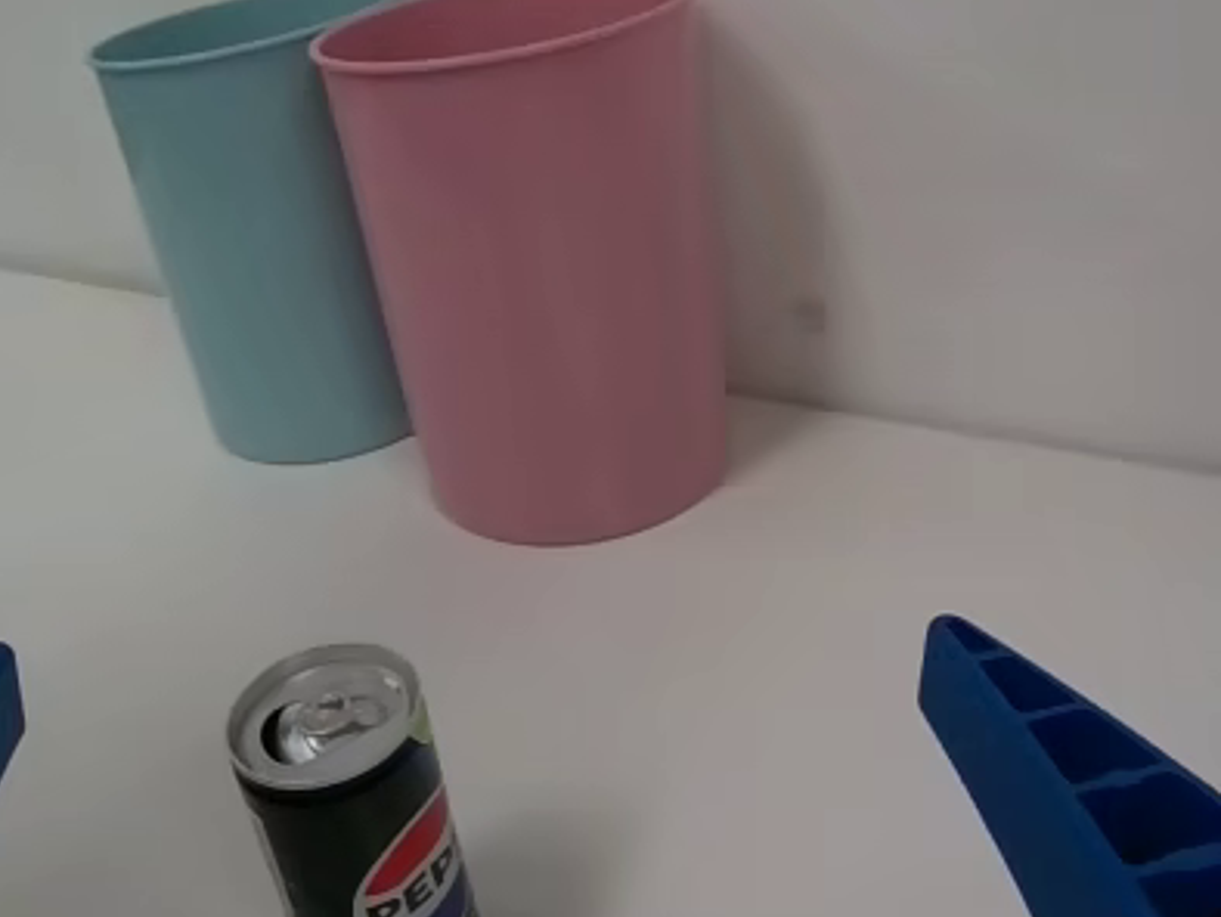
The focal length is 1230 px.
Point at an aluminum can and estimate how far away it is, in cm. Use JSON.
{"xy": [367, 841], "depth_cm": 30.6}
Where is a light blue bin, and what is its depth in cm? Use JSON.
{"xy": [264, 218], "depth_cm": 58.3}
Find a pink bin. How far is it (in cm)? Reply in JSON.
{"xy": [546, 243], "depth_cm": 47.8}
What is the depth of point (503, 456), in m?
0.527
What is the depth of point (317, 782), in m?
0.299
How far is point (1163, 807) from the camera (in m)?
0.109
